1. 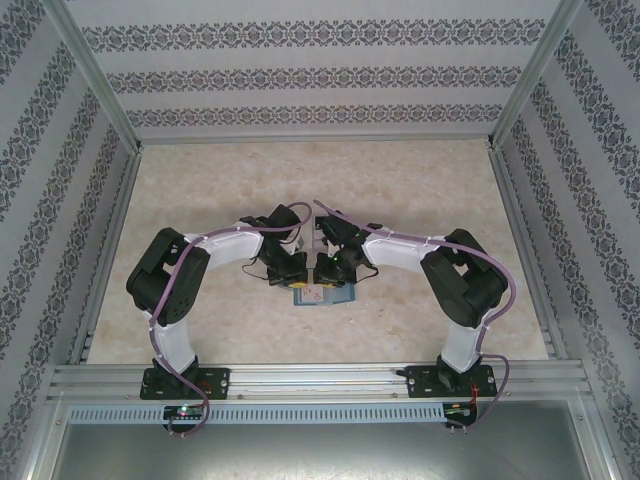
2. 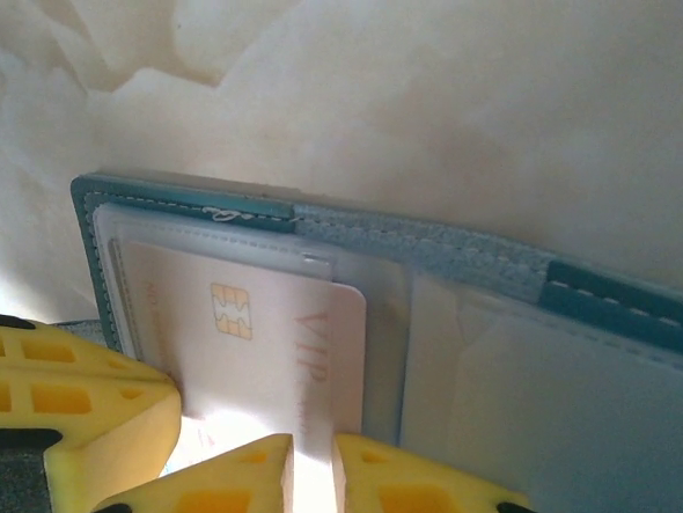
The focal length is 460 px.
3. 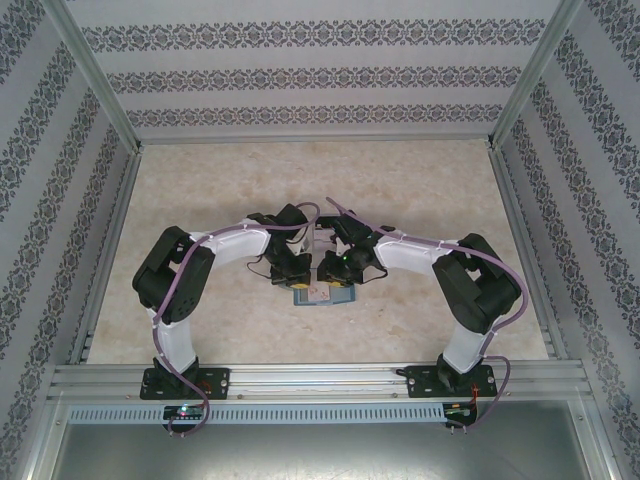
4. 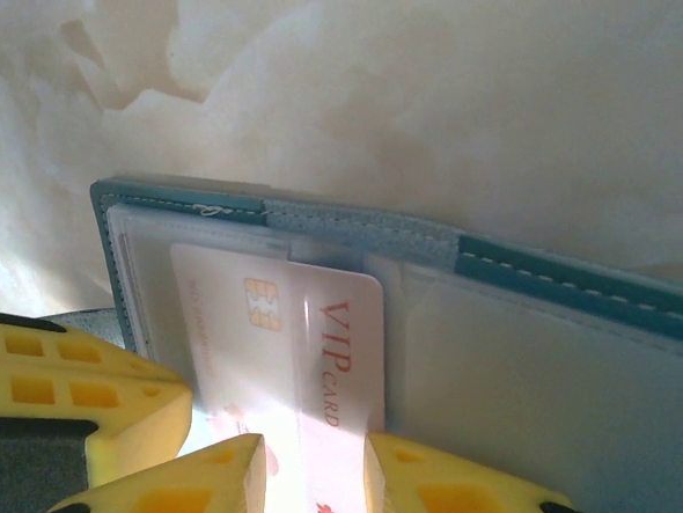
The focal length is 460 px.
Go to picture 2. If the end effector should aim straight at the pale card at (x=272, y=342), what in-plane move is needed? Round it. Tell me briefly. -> The offset is 0.01 m left and 0.02 m up.
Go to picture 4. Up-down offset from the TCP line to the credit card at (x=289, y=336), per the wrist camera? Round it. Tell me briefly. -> The credit card at (x=289, y=336) is 0.02 m up.
